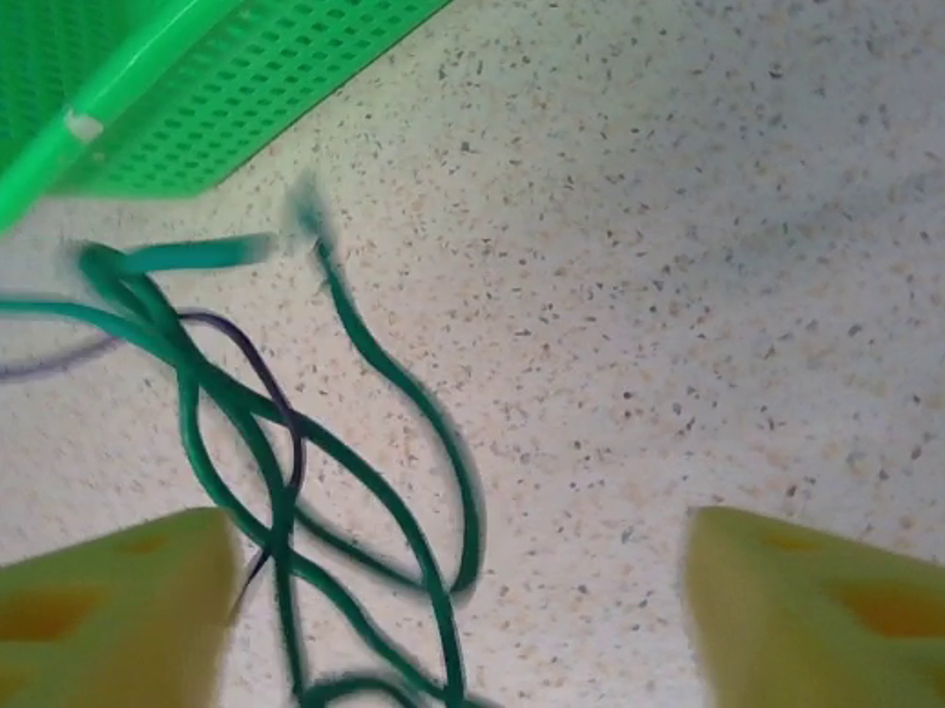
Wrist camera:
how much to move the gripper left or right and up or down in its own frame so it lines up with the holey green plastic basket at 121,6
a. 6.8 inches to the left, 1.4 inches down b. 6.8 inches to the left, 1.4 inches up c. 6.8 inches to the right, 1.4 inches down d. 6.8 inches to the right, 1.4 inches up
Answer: b. 6.8 inches to the left, 1.4 inches up
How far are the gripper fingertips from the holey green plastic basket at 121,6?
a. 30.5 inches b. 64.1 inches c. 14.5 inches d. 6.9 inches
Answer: c. 14.5 inches
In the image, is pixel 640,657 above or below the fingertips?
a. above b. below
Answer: b. below
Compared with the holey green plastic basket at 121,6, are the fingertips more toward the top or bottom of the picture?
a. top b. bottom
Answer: b. bottom
